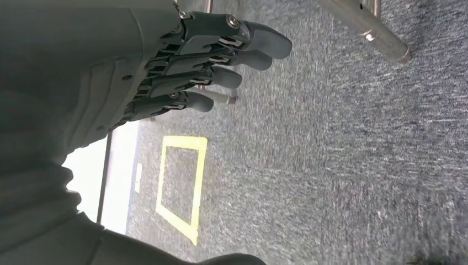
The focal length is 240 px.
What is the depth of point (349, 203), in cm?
55.0
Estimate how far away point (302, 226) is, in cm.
63.9
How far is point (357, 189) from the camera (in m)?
0.54
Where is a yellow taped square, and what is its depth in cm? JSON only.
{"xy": [182, 142], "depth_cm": 120.9}
